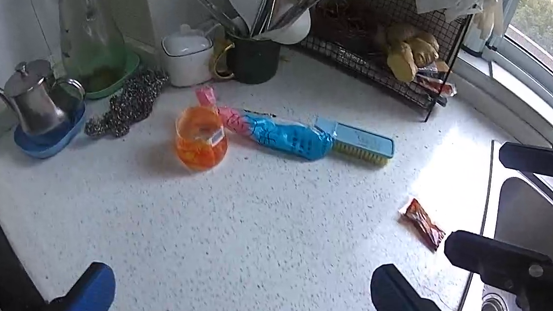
<question>If the photo were rotated 180 degrees, which side of the orange plastic cup would the red-brown sachet at 423,223 be on, left or right?</question>
<answer>left</answer>
<question>Pulling the red-brown sachet at 423,223 to centre it in the picture: is the trailing edge its right or left side?</question>
<answer>right</answer>
